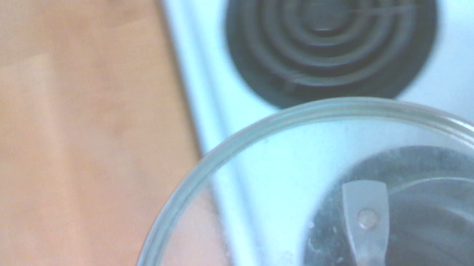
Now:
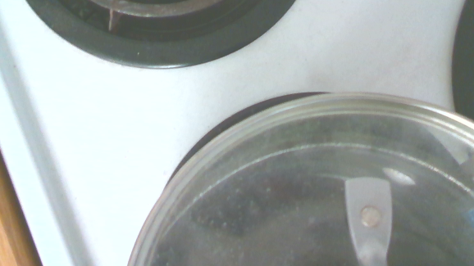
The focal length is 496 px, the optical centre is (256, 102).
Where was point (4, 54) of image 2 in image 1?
[216, 105]
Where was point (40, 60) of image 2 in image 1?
[240, 110]
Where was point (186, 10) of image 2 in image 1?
[343, 82]
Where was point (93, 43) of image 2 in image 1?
[276, 102]
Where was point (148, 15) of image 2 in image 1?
[316, 84]
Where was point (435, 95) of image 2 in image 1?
out of view
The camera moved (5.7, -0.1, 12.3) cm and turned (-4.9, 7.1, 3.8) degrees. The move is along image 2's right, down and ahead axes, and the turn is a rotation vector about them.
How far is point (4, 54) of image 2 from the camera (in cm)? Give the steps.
Match in image 1: (216, 105)
Lens distortion: small
Corrected for the turn = (216, 105) rotated by (4.9, -7.1, -3.8) degrees = (152, 67)
Parallax in x = 152 - 4 = 148 px
Pixels from centre = 152 - 256 = -104 px
Depth = (focal length * move right - pixels from centre * move ahead) / parallax = (496 * 5.7 - (-104) * 12.3) / 148 = (2827.2 - (-1279.2)) / 148 = 4106.4 / 148 = 27.7 cm
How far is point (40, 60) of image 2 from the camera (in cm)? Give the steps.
Match in image 1: (240, 110)
Lens distortion: small
Corrected for the turn = (240, 110) rotated by (4.9, -7.1, -3.8) degrees = (177, 70)
Parallax in x = 177 - 40 = 137 px
Pixels from centre = 177 - 256 = -79 px
Depth = (focal length * move right - pixels from centre * move ahead) / parallax = (496 * 5.7 - (-79) * 12.3) / 137 = (2827.2 - (-971.7)) / 137 = 3798.9 / 137 = 27.7 cm
